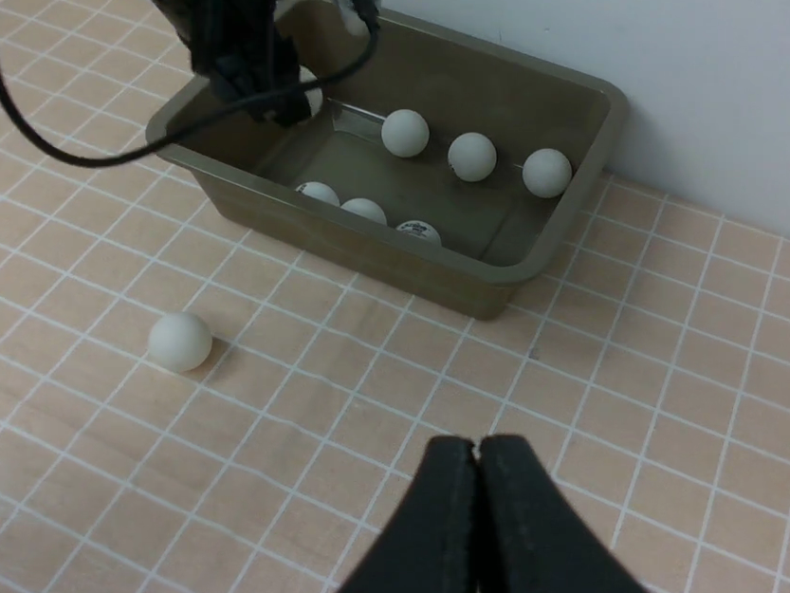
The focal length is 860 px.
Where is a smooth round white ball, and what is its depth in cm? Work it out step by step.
Position in the image: (178, 342)
Opposite edges: (151, 330), (209, 353)
Apparent size = sqrt((209 - 151)**2 + (353 - 330)**2) = 62 px
True size ~ 4.1 cm
Depth = focal length * true size / apparent size = 860 * 4.1 / 62 = 56.9 cm
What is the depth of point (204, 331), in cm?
58.8
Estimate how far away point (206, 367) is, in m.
0.598
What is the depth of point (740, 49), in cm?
60.9
